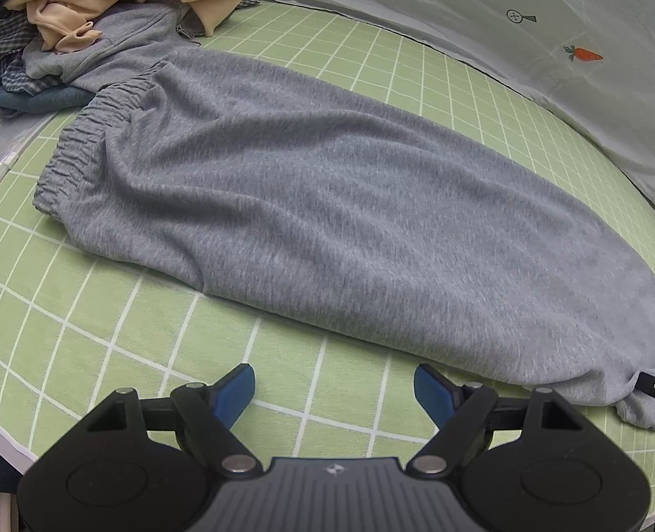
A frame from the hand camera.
[request] How far back from point [264, 212] is the grey trousers seen at [335, 204] along the optical axis?
[reply] 2.7 cm
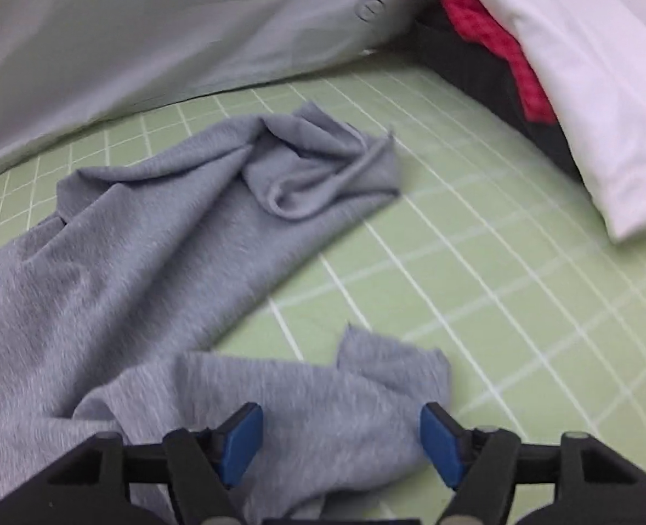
[request] How far back from point [586, 185] is the pale grey sheet seen at [144, 11] along the optical axis?
[reply] 4.9 cm
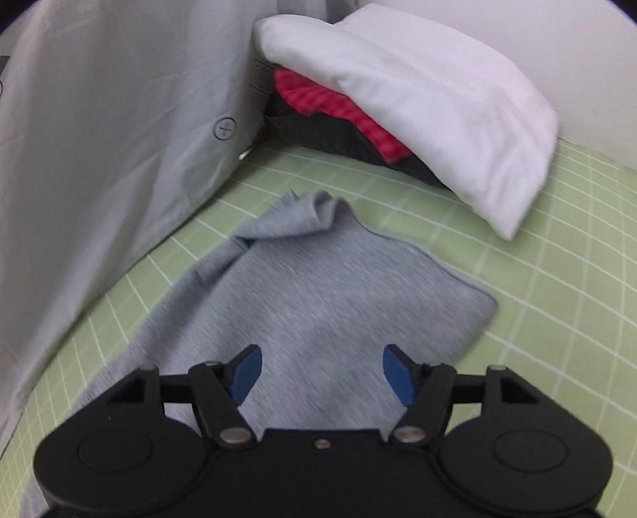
[request] How far back from point [492, 501] is point [410, 312] along the optical axis?
[reply] 16.5 cm
